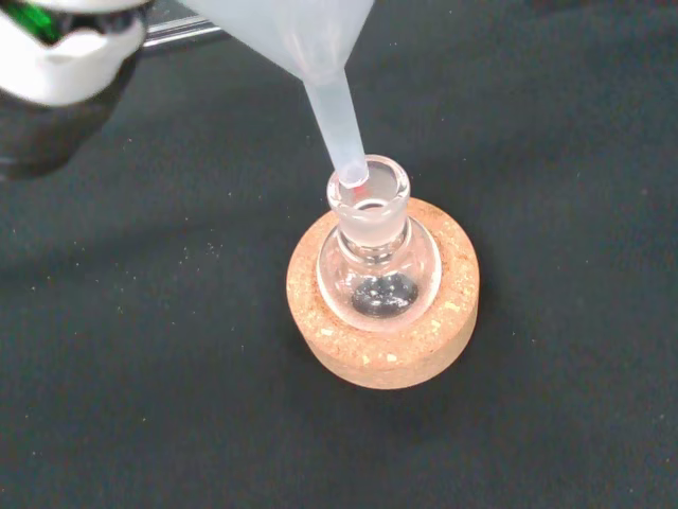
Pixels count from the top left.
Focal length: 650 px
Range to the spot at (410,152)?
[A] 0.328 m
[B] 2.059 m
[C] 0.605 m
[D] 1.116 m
A
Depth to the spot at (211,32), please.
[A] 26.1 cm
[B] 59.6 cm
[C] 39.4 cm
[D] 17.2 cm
C
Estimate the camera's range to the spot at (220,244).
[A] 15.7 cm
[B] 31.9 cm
B
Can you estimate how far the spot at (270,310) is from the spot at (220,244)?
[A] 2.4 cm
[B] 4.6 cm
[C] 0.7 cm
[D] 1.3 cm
B
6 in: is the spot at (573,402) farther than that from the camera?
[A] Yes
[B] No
A
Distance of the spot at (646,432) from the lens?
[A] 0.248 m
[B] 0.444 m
A
